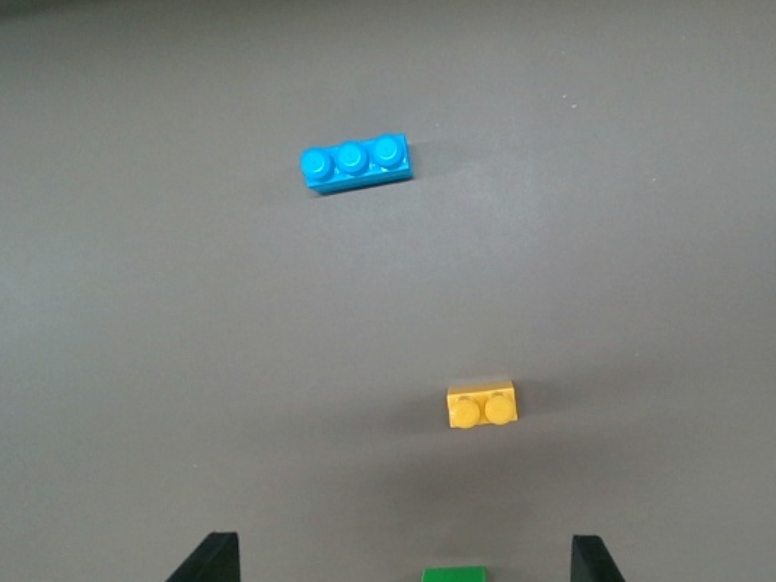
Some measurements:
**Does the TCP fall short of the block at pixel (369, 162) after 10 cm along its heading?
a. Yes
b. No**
a. Yes

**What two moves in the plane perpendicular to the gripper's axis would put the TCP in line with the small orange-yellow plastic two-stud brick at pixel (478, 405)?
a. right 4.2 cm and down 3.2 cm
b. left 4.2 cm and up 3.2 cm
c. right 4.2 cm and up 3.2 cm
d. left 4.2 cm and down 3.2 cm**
a. right 4.2 cm and down 3.2 cm

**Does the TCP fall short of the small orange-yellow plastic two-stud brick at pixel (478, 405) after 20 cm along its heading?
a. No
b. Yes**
b. Yes

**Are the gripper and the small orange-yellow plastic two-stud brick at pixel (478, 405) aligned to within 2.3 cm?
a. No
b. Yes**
a. No

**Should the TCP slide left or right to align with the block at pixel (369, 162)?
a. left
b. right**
a. left

